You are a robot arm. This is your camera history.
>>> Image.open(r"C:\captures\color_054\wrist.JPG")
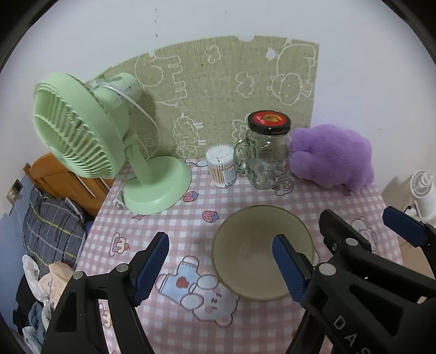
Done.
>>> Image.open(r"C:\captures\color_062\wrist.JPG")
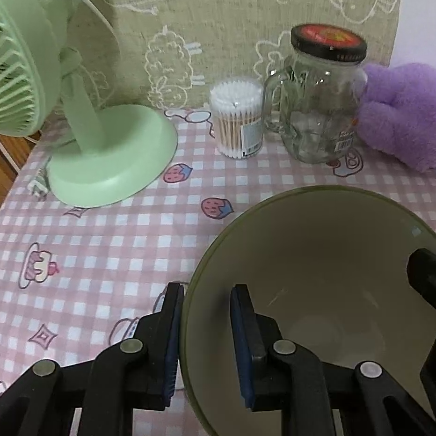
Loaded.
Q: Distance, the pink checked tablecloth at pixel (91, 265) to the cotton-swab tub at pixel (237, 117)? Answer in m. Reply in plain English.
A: That's roughly 0.203 meters.
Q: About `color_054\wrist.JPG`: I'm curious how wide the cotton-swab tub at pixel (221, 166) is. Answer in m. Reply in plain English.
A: 0.051 meters, roughly.
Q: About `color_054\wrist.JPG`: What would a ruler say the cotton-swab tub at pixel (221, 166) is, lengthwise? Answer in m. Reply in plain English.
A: Roughly 0.088 meters.
